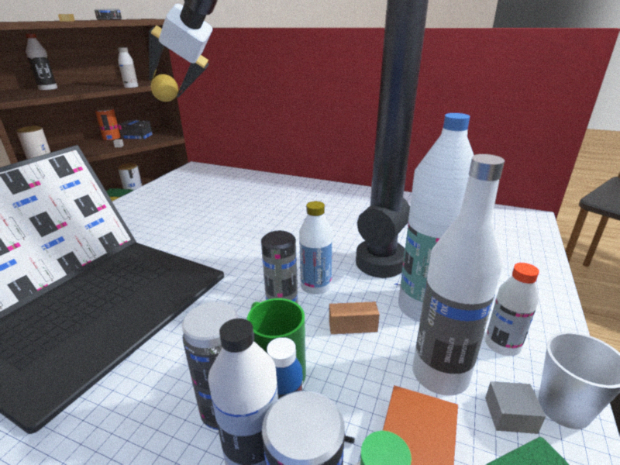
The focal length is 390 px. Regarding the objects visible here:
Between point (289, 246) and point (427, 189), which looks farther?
point (289, 246)

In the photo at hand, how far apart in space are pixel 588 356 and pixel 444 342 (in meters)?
0.180

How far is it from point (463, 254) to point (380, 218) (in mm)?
265

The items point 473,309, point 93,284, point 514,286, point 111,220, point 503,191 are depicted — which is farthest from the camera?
point 503,191

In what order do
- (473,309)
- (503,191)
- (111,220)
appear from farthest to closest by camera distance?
(503,191) > (111,220) > (473,309)

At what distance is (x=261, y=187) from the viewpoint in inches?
43.16

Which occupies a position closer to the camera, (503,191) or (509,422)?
(509,422)

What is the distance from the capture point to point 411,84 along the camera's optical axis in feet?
1.874

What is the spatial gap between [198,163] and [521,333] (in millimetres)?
1053

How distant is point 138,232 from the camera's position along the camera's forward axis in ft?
2.898

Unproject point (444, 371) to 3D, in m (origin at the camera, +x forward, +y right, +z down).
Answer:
(0.481, 0.165, 0.171)

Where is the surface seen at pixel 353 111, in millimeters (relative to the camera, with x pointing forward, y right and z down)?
(1015, 112, -314)

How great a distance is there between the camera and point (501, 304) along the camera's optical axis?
53.1 centimetres

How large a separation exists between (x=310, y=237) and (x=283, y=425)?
32.6cm

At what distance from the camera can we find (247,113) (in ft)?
3.722

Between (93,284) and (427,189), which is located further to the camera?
(93,284)

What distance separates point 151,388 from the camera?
51.5 centimetres

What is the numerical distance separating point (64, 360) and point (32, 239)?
0.834 feet

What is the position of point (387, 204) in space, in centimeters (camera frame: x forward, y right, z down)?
(66.5, 13.1, -4.8)

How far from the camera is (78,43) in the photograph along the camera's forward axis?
1481 mm

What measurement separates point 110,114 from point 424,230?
4.742 ft

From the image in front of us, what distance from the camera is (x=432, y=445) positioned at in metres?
0.411

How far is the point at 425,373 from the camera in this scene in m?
0.501
